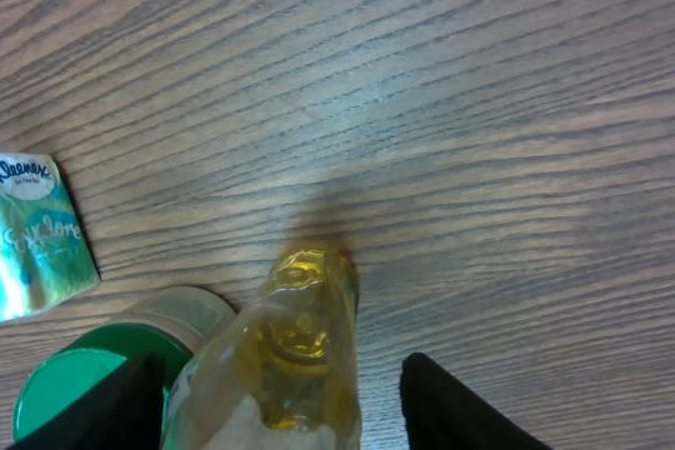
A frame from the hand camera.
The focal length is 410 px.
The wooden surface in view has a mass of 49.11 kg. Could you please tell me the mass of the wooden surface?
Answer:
The mass of the wooden surface is 49.11 kg.
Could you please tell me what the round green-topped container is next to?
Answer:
The round green-topped container is next to a clear container with a yellowish end.
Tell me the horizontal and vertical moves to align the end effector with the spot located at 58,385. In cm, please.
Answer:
7.9 cm left, 3.5 cm down
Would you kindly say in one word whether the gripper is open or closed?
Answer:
Open
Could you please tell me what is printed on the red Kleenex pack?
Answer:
The Kleenex pack is not red but teal and green, and it has the Kleenex name printed on it.
